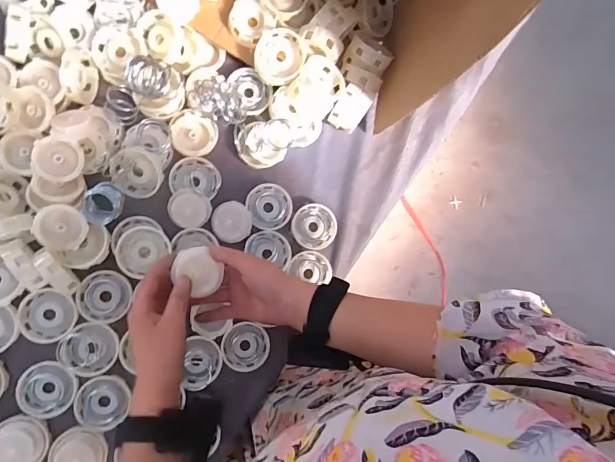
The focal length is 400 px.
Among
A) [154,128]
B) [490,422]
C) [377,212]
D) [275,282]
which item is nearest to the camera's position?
[490,422]

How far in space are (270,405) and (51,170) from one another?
0.381 metres

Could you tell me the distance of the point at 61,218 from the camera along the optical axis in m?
0.425

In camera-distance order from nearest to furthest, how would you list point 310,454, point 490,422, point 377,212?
point 490,422 → point 310,454 → point 377,212

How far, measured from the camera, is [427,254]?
109.4cm

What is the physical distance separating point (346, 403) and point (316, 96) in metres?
0.368

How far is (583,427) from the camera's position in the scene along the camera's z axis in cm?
23.0

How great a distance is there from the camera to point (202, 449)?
0.377 meters

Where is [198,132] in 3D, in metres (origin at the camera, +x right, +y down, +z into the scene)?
(-0.139, -0.125, 0.501)

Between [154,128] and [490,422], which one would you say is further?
[154,128]

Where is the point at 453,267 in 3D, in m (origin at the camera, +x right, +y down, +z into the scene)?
(0.422, 0.107, 1.184)

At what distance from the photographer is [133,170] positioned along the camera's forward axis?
1.551 feet

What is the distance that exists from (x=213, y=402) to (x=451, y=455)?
0.825 ft

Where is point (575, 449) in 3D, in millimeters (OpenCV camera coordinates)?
(127, 104, 196)

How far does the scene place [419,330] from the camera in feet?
1.162

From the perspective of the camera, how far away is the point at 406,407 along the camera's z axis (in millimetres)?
256

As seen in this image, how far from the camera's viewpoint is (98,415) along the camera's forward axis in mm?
447

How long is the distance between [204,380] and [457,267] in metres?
0.900

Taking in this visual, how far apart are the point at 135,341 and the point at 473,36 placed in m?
0.416

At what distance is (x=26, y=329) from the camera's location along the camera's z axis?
444 mm

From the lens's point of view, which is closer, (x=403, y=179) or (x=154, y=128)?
(x=154, y=128)

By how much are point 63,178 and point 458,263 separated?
103.6 cm

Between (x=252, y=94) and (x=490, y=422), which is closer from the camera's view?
(x=490, y=422)
